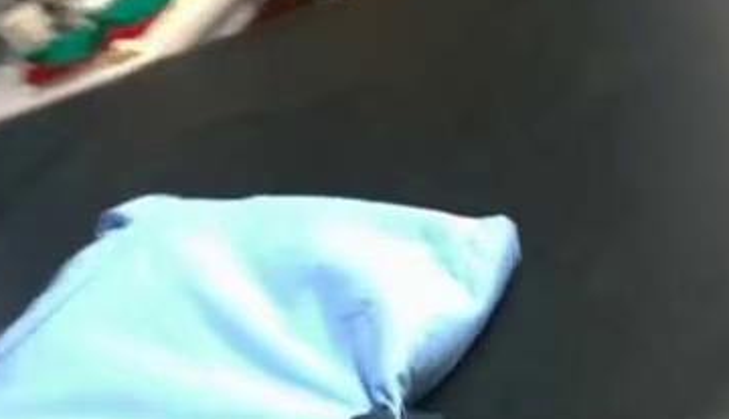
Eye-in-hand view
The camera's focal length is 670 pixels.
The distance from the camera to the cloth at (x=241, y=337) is 26 centimetres.
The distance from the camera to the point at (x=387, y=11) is 56 centimetres.
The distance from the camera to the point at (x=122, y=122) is 67 centimetres.
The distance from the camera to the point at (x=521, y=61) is 39 centimetres.
